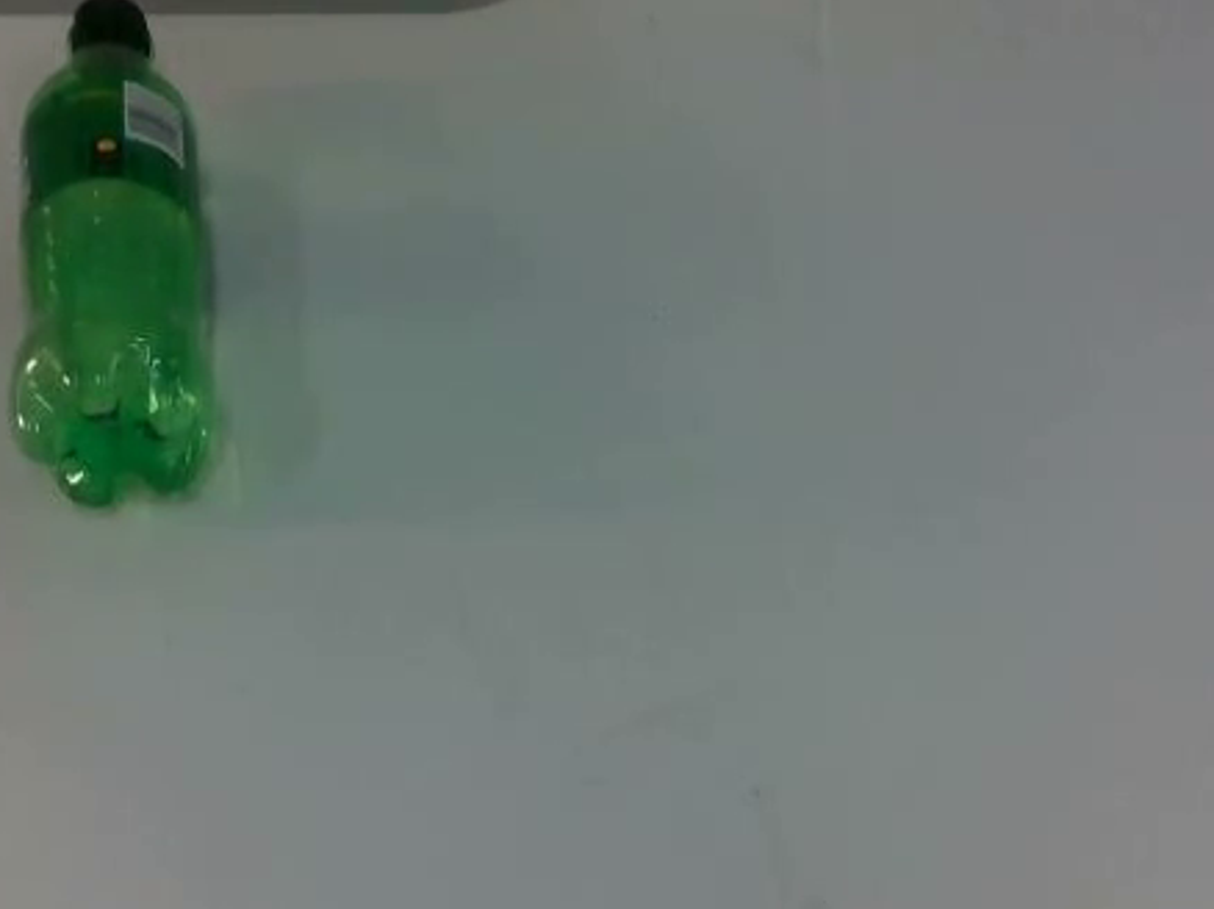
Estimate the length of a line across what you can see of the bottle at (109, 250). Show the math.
Real size ≈ 6.2 cm
Edges: (23, 250), (209, 250)
Size in the image = 209 - 23 = 186 px
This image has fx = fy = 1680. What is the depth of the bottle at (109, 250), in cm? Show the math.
Depth = focal length × real size / size in the image = 1680 × 6.2 / 186 = 56.0 cm
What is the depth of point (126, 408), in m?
0.52
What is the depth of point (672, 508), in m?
0.54
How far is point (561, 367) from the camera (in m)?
0.58
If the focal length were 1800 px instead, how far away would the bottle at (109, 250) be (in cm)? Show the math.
Depth = focal length × real size / size in the image = 1800 × 6.2 / 186 = 60.0 cm
